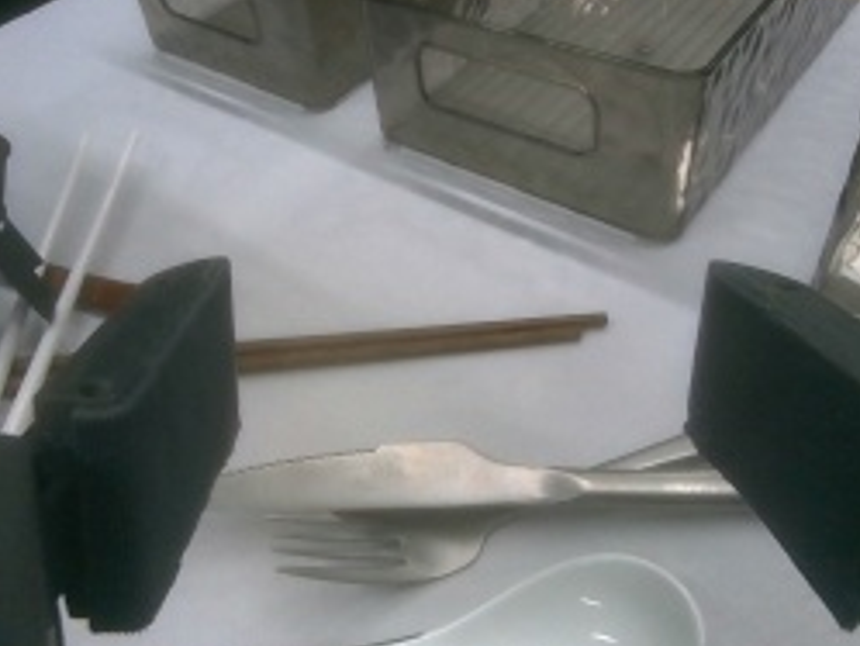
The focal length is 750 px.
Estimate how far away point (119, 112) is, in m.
0.418
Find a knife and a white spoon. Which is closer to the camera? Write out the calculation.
Knife: at (409, 475), depth ≈ 21.8 cm
White spoon: at (602, 613), depth ≈ 18.7 cm
Depths: 18.7 < 21.8
Answer: white spoon
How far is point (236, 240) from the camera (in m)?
0.329
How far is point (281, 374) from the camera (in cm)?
27.1
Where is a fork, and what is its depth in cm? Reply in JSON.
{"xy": [364, 547], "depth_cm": 21.7}
